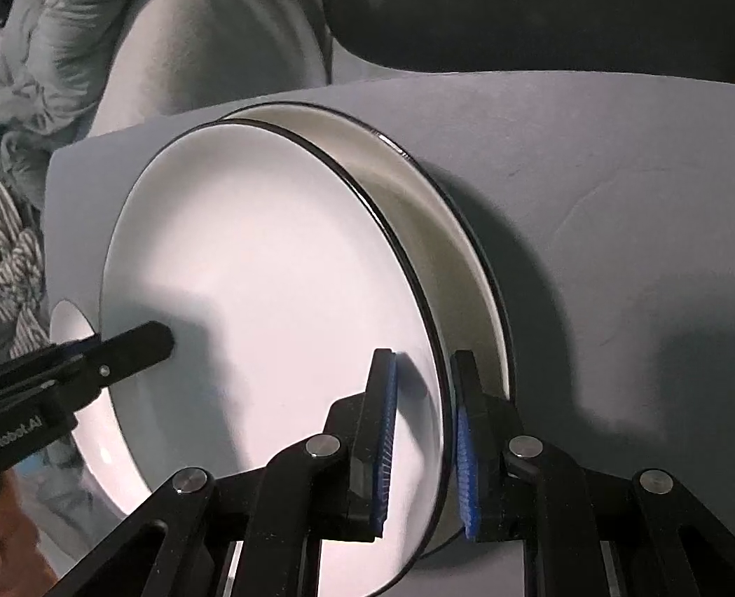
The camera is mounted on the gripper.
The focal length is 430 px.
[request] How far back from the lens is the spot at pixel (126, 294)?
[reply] 6.9 inches
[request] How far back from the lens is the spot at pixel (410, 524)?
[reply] 4.5 inches
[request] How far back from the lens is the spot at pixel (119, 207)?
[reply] 10.0 inches
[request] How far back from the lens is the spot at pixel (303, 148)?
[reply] 4.4 inches
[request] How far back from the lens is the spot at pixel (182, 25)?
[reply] 24.3 inches
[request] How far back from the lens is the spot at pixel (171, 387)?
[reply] 7.3 inches
